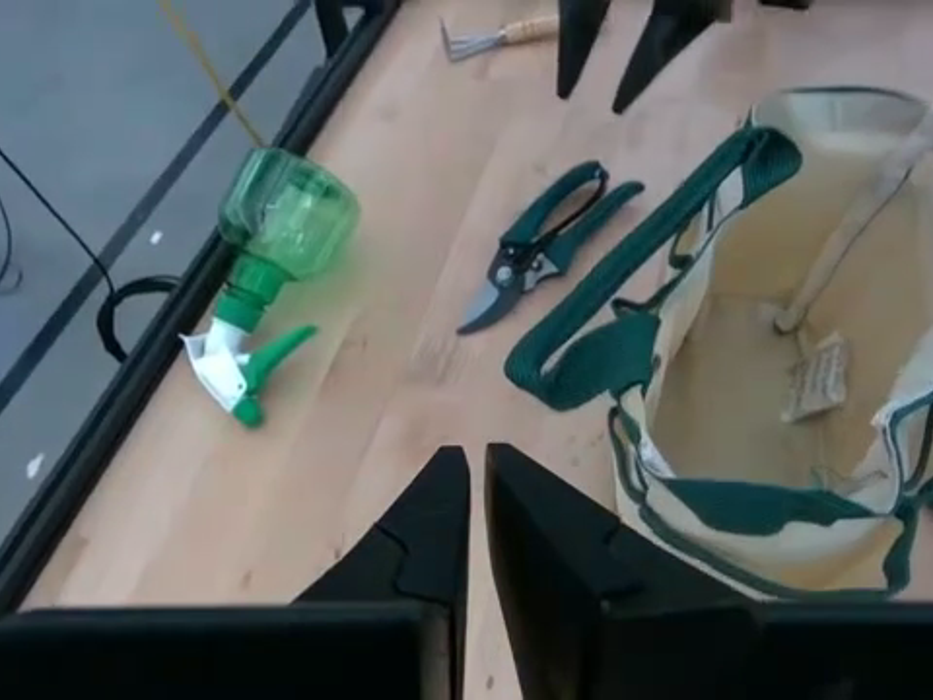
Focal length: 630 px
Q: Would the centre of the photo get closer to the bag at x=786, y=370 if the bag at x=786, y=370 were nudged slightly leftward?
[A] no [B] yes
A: B
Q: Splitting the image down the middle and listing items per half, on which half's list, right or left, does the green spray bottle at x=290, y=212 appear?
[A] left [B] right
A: A
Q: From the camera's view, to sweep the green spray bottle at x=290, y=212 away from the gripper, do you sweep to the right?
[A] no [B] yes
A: A
